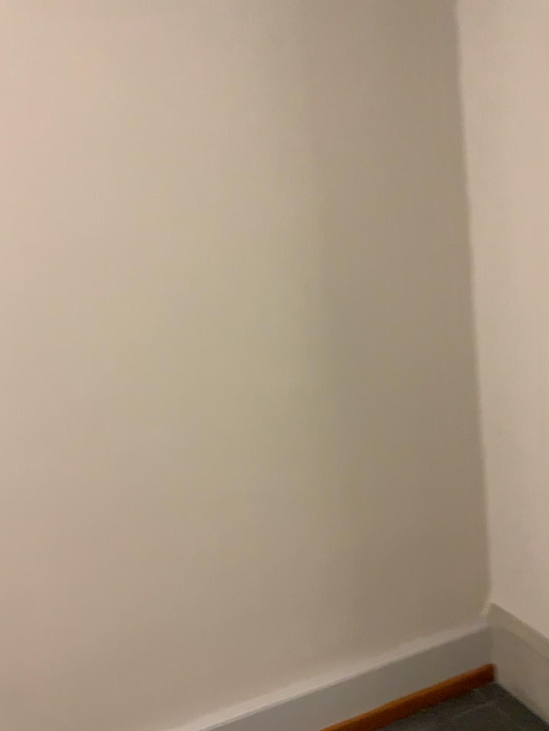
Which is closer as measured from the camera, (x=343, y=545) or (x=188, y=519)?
(x=188, y=519)

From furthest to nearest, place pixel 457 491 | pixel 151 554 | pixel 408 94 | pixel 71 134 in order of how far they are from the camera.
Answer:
pixel 457 491
pixel 408 94
pixel 151 554
pixel 71 134

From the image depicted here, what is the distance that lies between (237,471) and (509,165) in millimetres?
1208

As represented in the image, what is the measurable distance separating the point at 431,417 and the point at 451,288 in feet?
1.36

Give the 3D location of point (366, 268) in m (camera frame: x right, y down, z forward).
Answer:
(0.28, -0.27, 1.81)

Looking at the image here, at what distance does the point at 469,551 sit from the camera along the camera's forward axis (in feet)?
6.72

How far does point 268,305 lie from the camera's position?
5.64 feet

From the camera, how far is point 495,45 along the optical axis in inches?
70.5

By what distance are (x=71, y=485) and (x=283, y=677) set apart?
888 millimetres

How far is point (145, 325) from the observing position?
160 cm

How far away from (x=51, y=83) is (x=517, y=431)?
1.65m

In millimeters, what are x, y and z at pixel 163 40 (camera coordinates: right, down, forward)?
(-283, -817, 1559)

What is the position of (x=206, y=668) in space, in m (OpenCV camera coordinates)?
(-0.19, 0.90, 1.75)

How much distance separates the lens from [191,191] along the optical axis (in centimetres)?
162

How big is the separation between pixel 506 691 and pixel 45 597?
1.57 meters

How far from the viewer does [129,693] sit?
5.48 ft

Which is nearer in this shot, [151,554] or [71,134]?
[71,134]

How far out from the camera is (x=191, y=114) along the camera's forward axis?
1600 mm

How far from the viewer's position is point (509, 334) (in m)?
1.89

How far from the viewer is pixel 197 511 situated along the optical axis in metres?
1.70

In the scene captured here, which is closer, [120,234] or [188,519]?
[120,234]

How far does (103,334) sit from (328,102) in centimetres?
91

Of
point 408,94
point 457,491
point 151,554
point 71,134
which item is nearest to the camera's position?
point 71,134
